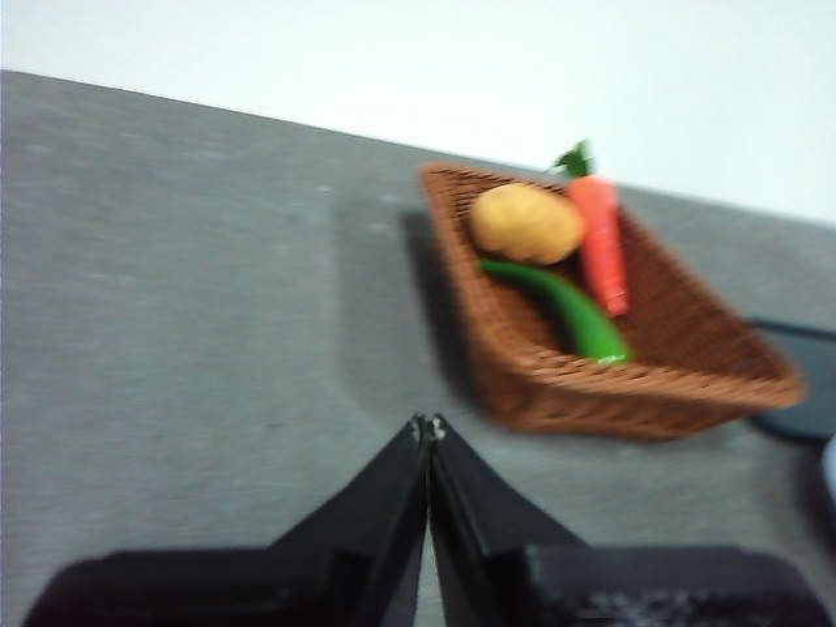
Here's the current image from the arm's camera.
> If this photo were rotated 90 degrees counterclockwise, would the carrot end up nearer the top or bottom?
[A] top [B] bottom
A
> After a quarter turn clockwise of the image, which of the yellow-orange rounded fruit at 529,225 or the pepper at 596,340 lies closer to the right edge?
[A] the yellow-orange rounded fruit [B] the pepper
A
